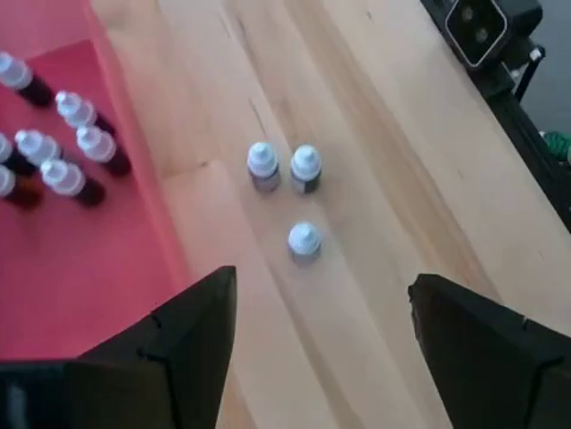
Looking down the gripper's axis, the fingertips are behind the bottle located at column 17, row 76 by 16.5 cm.
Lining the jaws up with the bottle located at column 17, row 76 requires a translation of 18.9 cm to the left and 5.7 cm up.
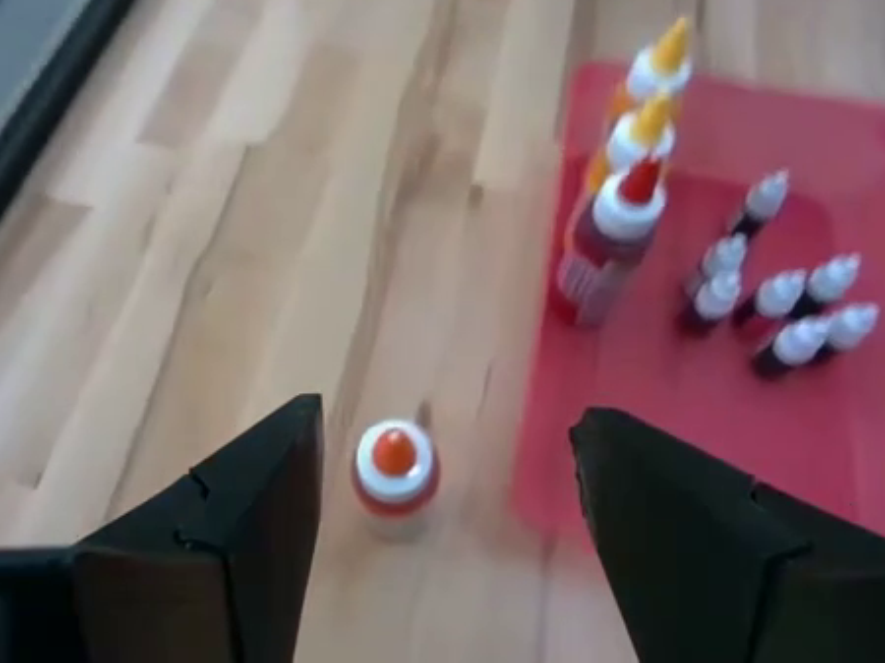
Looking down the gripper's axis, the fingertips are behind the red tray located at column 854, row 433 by 19.2 cm.
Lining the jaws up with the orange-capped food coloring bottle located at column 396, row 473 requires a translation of 1.1 cm to the left and 8.3 cm down.
